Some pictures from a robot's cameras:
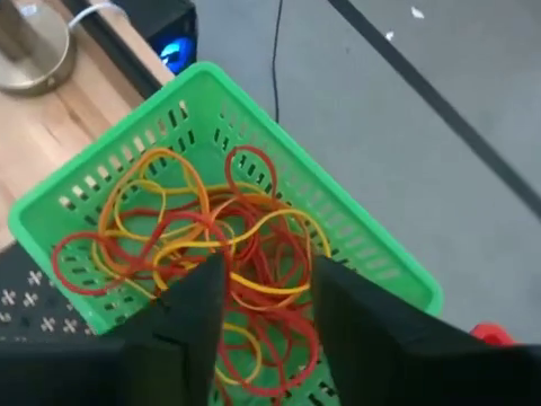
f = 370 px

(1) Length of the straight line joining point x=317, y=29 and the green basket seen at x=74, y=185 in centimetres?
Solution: 145.1 centimeters.
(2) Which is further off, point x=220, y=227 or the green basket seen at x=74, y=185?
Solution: Point x=220, y=227.
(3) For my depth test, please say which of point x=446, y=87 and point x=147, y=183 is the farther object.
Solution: Point x=446, y=87.
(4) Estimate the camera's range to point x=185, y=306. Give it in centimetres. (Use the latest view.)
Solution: 7.0 centimeters.
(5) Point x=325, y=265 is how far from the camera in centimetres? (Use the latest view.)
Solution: 9.7 centimeters.
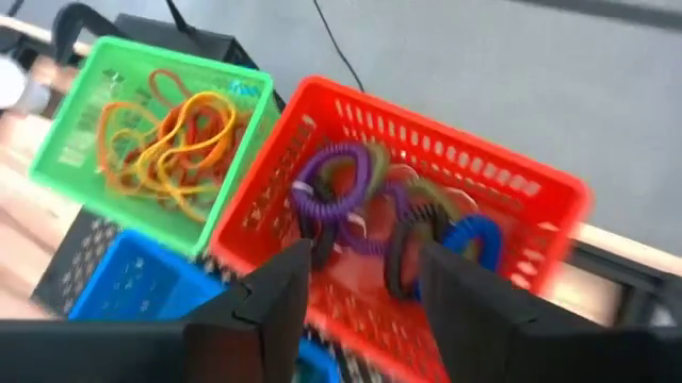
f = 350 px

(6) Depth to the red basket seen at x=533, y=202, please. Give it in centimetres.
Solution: 18.0 centimeters.
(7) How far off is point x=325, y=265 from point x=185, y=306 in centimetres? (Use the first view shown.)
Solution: 4.1 centimeters.
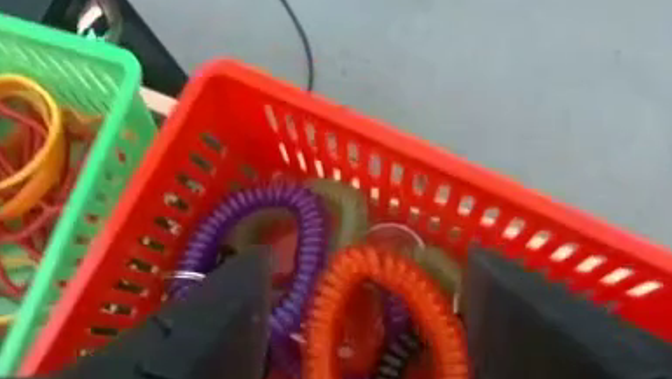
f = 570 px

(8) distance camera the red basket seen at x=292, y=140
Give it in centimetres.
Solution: 17.5 centimeters.
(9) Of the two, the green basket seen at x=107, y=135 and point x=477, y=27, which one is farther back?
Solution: Point x=477, y=27.
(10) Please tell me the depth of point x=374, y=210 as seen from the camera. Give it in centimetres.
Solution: 18.6 centimeters.
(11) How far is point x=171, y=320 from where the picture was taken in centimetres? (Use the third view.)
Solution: 7.3 centimeters.
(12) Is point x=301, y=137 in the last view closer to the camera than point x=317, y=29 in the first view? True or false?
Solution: True.
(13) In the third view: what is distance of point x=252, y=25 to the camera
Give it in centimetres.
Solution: 132.2 centimeters.
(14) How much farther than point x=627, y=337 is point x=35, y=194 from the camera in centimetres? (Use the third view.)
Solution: 12.4 centimeters.
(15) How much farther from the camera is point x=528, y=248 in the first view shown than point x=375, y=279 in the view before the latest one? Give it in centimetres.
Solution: 111.4 centimeters.
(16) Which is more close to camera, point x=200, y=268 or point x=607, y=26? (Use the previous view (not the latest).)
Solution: Point x=200, y=268.
